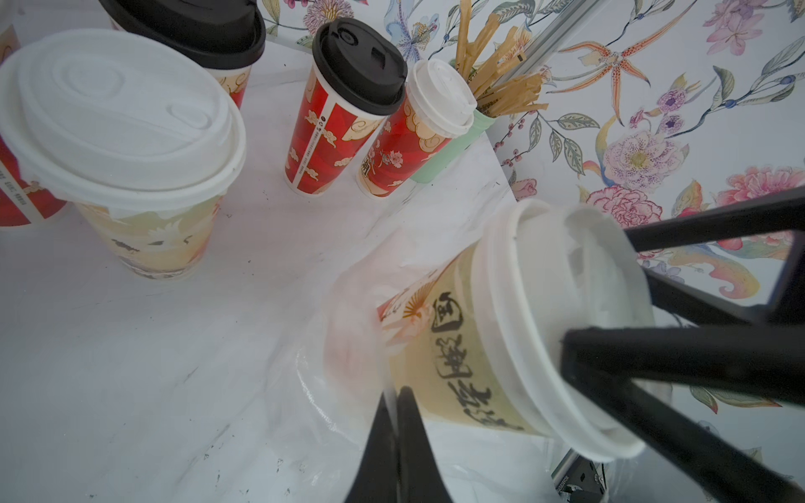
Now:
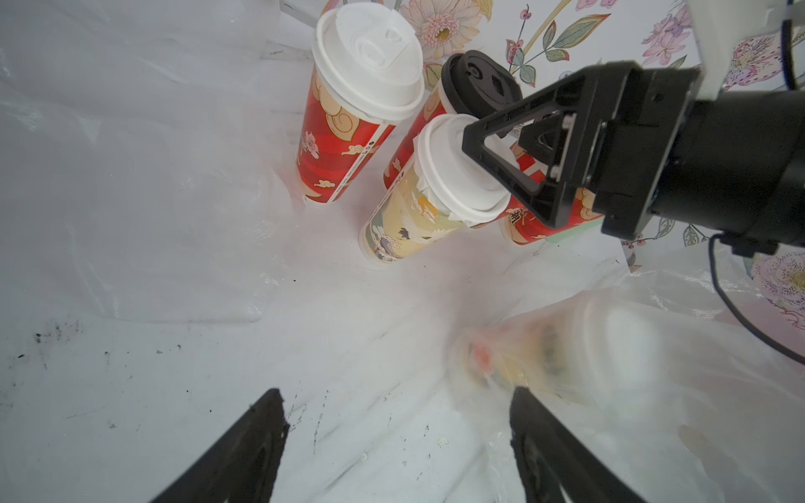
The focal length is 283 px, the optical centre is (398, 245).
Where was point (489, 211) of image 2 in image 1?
[188, 187]
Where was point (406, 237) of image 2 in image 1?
[134, 249]
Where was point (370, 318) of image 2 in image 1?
[161, 361]
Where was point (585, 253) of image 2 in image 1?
[463, 184]
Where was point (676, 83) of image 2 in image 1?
moved
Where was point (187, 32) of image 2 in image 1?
out of view
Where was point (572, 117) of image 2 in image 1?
moved
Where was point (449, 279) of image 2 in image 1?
[290, 265]
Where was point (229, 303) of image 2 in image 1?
out of view
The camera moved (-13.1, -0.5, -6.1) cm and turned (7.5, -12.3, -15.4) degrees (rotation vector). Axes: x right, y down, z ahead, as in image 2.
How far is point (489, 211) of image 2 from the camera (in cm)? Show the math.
In image 1: (188, 187)
Lens distortion: small
Without the rotation = (188, 187) rotated by (-7.5, 12.3, 15.4) degrees = (288, 190)
Disparity in x = 288 - 489 = -201 px
Pixels from centre = 288 - 398 = -110 px
Depth = (focal length * move right - pixels from centre * move ahead) / disparity = (283 * (-13.1) - (-110) * (-6.1)) / (-201) = (-3707.3 - 671) / (-201) = -4378.3 / (-201) = 21.8 cm
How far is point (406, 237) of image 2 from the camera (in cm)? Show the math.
In image 1: (134, 249)
Lens distortion: small
Without the rotation = (134, 249) rotated by (-7.5, 12.3, 15.4) degrees = (232, 230)
Disparity in x = 232 - 406 = -174 px
Pixels from centre = 232 - 398 = -166 px
Depth = (focal length * move right - pixels from centre * move ahead) / disparity = (283 * (-13.1) - (-166) * (-6.1)) / (-174) = (-3707.3 - 1012.6) / (-174) = -4719.9 / (-174) = 27.1 cm
